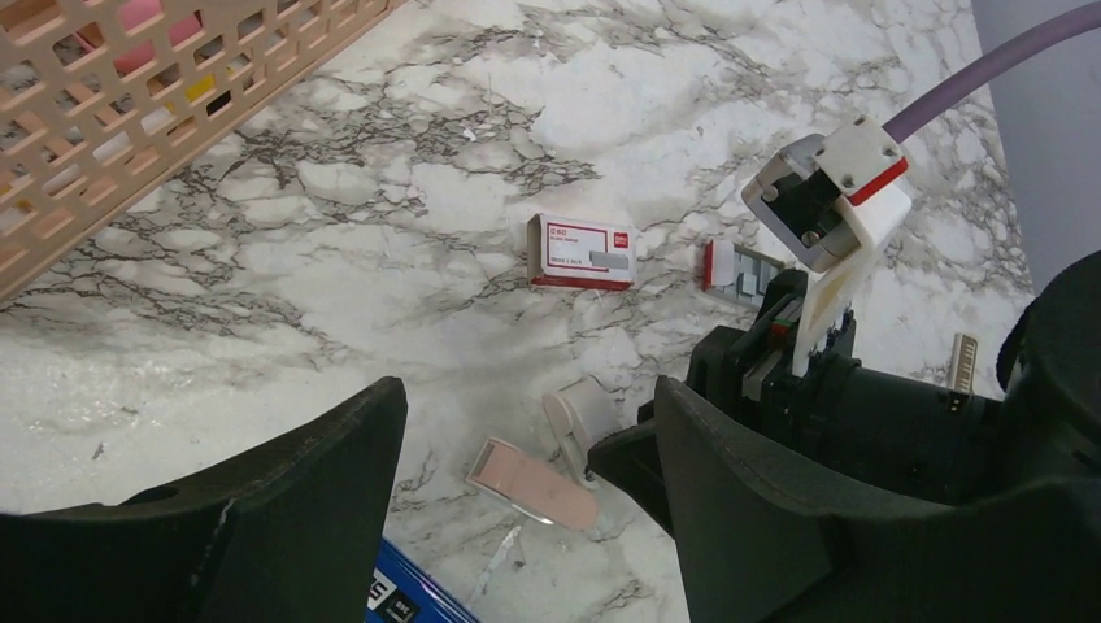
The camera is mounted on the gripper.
Prompt: What does the red-and-white cardboard box @ x=579, y=251 measure across?
Response: 41 millimetres

Prompt: How big is the red-and-white cardboard box @ x=579, y=251 along its longest side?
Response: 69 millimetres

Prompt: Measure the staples @ x=743, y=273 to the pink block @ x=532, y=482, straight line.
Response: 223 millimetres

Prompt: Which is farther away in this picture, the pink block @ x=532, y=482 or the red-and-white cardboard box @ x=579, y=251?
Response: the red-and-white cardboard box

